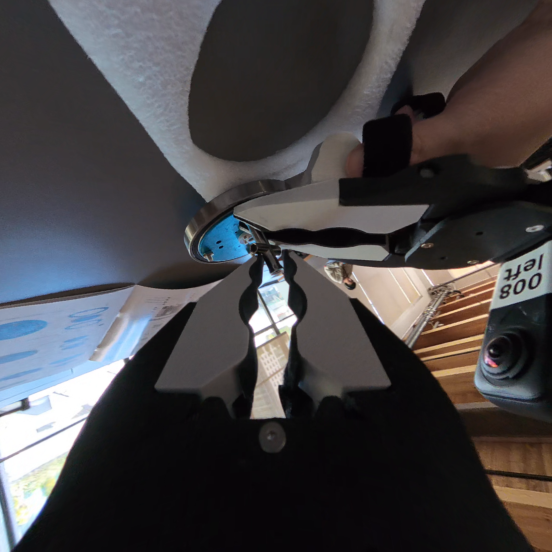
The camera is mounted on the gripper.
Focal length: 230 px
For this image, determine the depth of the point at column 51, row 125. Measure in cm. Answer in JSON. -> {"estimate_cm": 8.3}
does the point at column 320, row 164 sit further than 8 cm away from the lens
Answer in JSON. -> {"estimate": true}
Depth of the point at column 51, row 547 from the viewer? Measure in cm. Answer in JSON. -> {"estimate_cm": 3.7}
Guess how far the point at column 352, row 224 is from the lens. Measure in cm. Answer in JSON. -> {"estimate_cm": 12.5}
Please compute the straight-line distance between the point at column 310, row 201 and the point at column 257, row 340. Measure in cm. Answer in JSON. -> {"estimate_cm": 434.5}
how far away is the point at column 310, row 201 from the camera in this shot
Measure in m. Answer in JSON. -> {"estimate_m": 0.117}
